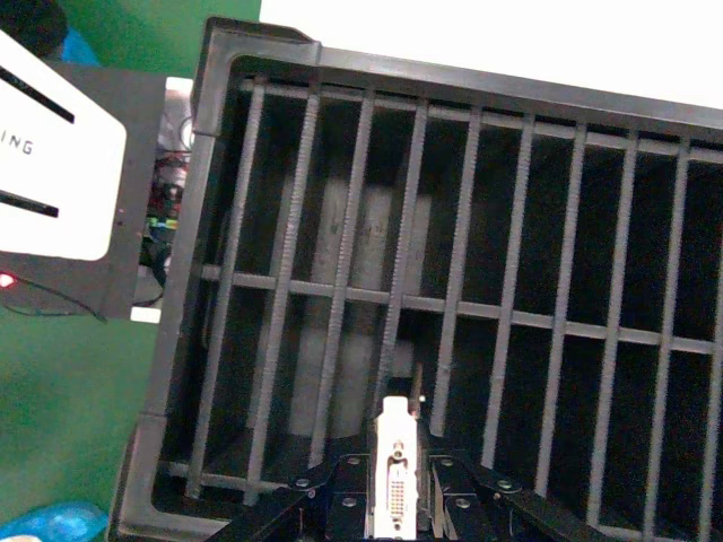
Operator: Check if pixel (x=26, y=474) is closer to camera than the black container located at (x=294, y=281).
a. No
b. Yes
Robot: a
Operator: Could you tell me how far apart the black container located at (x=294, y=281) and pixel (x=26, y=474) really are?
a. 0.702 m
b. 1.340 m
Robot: b
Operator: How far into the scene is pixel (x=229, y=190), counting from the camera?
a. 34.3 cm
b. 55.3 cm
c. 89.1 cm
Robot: a
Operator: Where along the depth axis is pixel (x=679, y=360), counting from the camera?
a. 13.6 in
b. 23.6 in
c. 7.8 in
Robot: a
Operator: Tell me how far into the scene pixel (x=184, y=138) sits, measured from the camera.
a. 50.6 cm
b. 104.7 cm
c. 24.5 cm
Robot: b
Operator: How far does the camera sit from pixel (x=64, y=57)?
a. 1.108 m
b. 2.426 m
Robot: a
